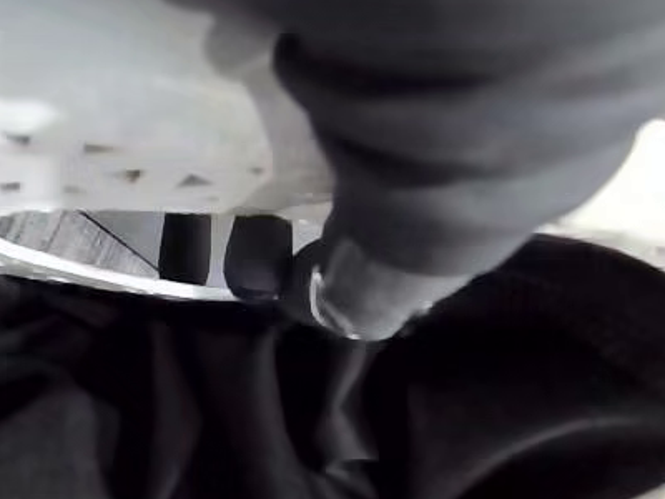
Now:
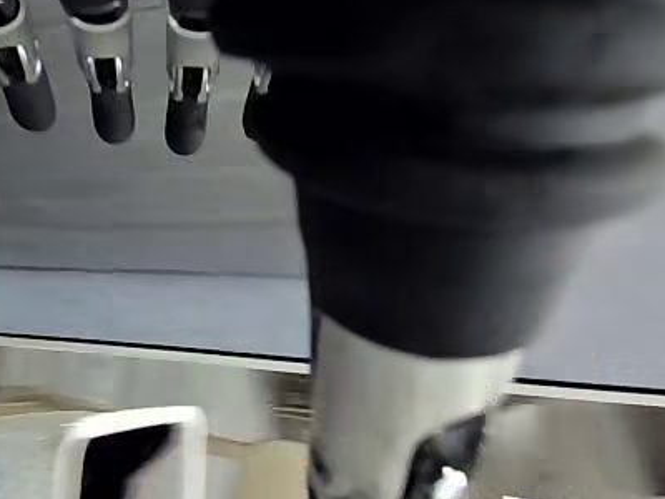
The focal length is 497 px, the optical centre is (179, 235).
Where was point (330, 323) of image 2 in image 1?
on the gripper
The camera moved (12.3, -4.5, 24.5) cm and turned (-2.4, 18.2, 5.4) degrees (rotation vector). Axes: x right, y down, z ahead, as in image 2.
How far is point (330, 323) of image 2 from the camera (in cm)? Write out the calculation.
Same point in image 1: it moves with the camera, so can't triangulate
Estimated depth ≈ 10.3 cm
